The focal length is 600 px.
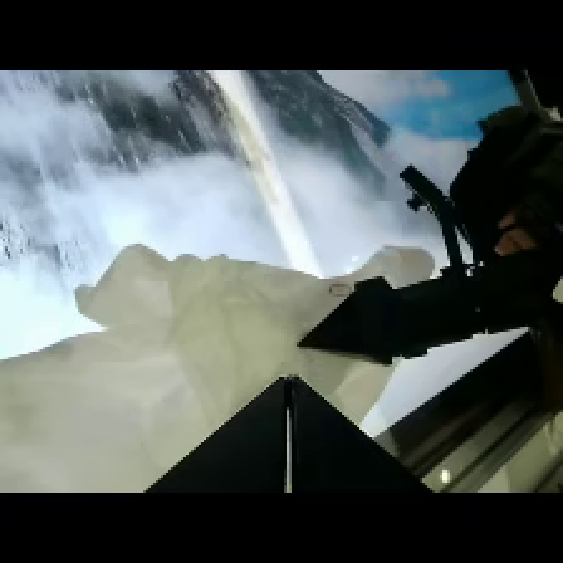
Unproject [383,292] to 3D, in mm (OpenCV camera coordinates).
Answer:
(86, 1, 432)

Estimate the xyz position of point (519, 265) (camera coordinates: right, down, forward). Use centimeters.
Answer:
(16.4, -1.7, 38.8)

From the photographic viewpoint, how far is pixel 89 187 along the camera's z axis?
1.636ft

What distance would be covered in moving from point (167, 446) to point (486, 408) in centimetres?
38.8

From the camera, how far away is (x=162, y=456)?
0.464 metres

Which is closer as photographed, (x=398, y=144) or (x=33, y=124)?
(x=33, y=124)

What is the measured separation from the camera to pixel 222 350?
0.510 metres

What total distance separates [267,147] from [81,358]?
0.296 meters

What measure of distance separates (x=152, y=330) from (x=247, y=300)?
3.61 inches

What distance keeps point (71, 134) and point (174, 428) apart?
0.257 metres

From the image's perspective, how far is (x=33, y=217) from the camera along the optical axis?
46.6 centimetres

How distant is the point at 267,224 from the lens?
0.592m

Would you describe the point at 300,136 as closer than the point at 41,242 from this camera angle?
No

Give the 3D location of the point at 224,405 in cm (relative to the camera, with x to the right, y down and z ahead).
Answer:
(-3.1, 9.4, 49.8)

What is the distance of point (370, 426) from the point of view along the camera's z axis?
0.590 m

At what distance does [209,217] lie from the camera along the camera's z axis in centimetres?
55.7

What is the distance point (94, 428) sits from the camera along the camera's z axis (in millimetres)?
443

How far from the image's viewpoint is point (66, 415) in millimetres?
435

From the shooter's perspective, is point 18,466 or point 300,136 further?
point 300,136

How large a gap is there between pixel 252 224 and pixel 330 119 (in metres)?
0.186

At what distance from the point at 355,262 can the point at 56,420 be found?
1.140 ft
